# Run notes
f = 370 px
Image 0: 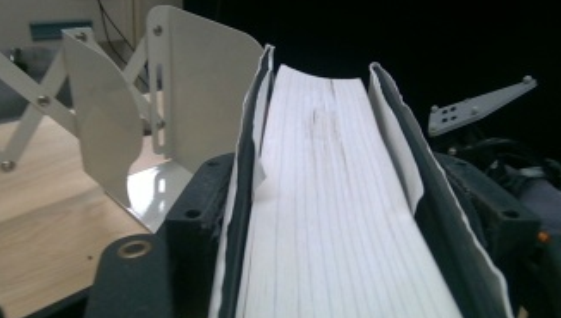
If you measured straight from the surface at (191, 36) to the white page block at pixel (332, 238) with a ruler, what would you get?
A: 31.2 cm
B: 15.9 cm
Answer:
A
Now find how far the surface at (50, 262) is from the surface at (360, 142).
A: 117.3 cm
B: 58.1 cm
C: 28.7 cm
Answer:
C
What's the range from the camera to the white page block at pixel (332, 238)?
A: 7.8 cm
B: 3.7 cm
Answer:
A
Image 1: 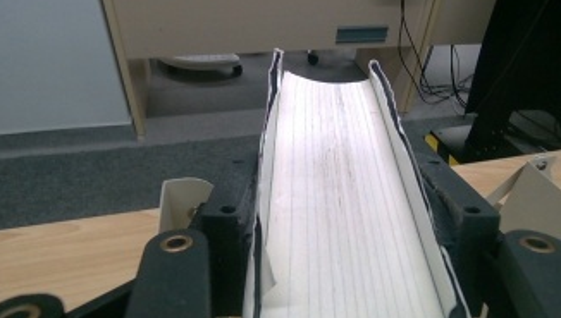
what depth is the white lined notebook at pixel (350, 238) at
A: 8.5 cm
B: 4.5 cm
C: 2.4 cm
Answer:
A
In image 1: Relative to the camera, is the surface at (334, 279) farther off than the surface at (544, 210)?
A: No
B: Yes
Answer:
A
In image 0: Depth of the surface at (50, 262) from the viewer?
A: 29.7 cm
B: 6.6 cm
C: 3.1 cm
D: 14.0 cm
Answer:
A
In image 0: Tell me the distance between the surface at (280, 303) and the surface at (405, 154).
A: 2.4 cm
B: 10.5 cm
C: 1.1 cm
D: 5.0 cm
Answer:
D
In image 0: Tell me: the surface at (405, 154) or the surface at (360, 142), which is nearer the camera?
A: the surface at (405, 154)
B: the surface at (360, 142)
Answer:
A
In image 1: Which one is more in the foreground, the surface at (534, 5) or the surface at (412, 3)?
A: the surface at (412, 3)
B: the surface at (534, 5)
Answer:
B
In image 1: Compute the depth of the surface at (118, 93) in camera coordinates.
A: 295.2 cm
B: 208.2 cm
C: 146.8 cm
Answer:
C
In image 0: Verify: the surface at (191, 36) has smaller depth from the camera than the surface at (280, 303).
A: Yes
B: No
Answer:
B
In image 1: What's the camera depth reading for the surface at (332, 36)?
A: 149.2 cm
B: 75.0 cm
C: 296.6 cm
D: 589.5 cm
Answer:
A
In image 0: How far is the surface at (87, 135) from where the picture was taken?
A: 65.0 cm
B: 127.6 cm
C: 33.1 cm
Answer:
C
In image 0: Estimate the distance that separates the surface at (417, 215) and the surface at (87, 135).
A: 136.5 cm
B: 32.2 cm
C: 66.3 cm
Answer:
B
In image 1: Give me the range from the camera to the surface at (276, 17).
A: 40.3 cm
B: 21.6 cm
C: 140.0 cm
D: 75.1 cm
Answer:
C
